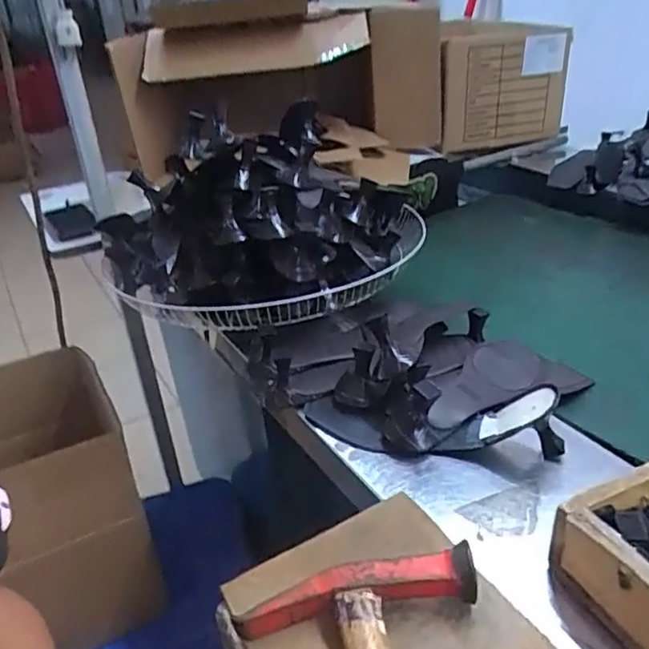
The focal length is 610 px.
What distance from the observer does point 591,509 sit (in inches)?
15.87

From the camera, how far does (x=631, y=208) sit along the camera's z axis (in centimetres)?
98.8

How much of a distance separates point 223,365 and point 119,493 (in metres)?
0.653

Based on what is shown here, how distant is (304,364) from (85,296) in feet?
4.305

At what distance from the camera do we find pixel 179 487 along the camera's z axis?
125.9 cm

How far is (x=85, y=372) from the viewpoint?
0.985 m

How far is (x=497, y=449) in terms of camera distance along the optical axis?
54.8 centimetres

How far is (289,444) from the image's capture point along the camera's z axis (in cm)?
120.6

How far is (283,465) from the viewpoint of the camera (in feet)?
4.013

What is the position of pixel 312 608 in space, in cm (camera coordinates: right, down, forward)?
(-0.7, 17.1, 37.0)

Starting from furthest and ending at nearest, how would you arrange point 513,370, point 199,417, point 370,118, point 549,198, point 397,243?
1. point 199,417
2. point 370,118
3. point 549,198
4. point 397,243
5. point 513,370

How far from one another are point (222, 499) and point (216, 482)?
0.116ft

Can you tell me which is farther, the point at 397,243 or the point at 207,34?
the point at 207,34

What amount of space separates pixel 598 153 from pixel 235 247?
70.2 cm

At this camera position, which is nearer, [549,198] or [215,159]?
[215,159]

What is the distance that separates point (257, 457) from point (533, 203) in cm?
73.4

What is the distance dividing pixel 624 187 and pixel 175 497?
1.024m

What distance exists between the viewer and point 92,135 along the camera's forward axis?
3.198ft

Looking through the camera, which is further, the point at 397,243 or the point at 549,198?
the point at 549,198

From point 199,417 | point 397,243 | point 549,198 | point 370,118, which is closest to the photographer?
point 397,243

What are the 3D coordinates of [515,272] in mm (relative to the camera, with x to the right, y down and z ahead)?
(322, -87, 1033)

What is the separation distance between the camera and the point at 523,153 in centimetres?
128.5

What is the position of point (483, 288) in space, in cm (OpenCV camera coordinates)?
(27.6, -6.2, 106.5)
